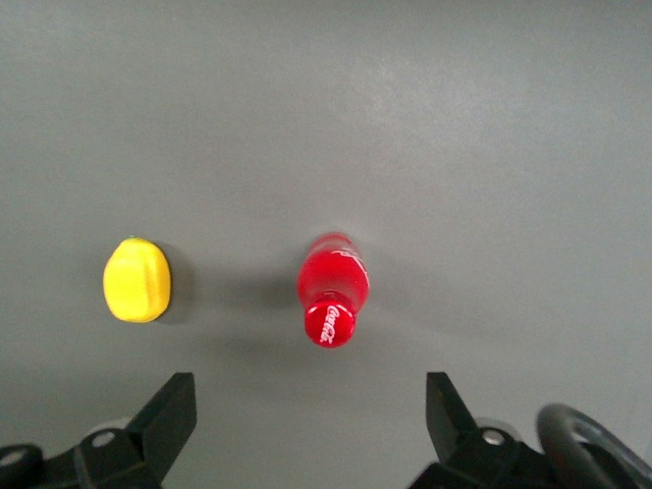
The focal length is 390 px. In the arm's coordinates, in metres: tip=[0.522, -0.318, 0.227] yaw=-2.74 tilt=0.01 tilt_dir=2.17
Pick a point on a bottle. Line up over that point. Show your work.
Bottle: at (331, 280)
Going straight down, the gripper lands at: (312, 335)
Gap right in the image ~ 0.011 m
Gap up in the image ~ 0.021 m
Image right, in the arm's axes = (cos(yaw), sin(yaw)) = (cos(-2.74), sin(-2.74)) = (-0.920, -0.391)
Image up, in the arm's axes = (-sin(yaw), cos(yaw)) = (0.391, -0.920)
Move = gap right * image right + gap up * image up = 0.011 * (-0.920, -0.391) + 0.021 * (0.391, -0.920) = (-0.002, -0.024) m
Goal = tip + move = (0.522, -0.318) + (-0.002, -0.024) = (0.520, -0.342) m
Distance to move = sqrt((-0.002)**2 + (-0.024)**2) = 0.024 m
Lined up before moving (within 0.02 m)? 0.024 >= 0.02, so no
